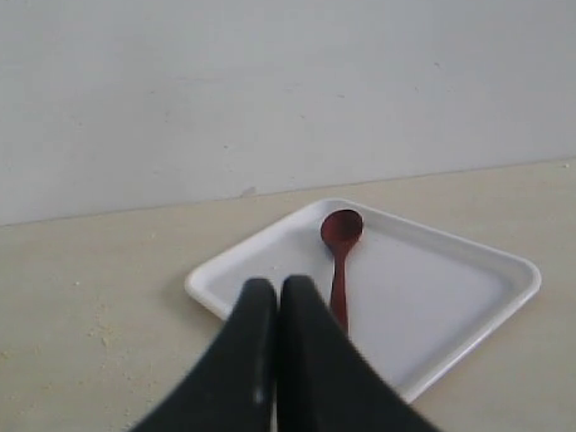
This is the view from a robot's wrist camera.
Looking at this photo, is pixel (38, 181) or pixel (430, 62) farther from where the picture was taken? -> Pixel (38, 181).
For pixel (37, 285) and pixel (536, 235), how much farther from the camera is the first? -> 111 mm.
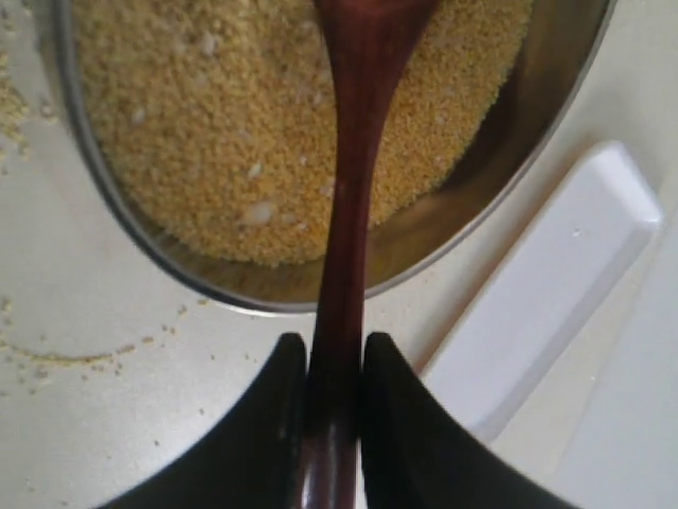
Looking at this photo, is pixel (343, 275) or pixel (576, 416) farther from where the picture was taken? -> Pixel (576, 416).
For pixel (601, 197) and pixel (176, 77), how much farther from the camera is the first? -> 254 mm.
